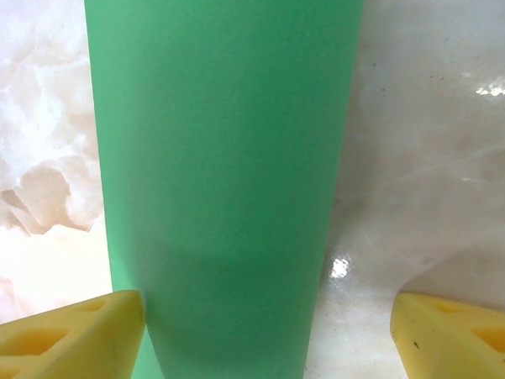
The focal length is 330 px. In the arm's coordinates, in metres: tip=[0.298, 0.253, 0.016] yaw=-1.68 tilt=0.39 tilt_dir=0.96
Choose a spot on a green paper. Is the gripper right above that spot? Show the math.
Green paper: at (221, 74)
Going straight down, the gripper lands at: (271, 305)
Error right in the image ≈ -0.006 m
Error up in the image ≈ 0.062 m
Image right, in the arm's axes = (cos(yaw), sin(yaw)) = (cos(-1.68), sin(-1.68)) = (-0.109, -0.994)
Image up, in the arm's axes = (-sin(yaw), cos(yaw)) = (0.994, -0.109)
Move = error right × image right + error up × image up = -0.006 × (-0.109, -0.994) + 0.062 × (0.994, -0.109) = (0.062, -0.001) m
New position = tip + move = (0.298, 0.253) + (0.062, -0.001) = (0.360, 0.252) m
Distance to move = √(0.062² + (-0.001)²) = 0.062 m
Lined up (within 0.02 m)? 0.062 ≥ 0.02, so no
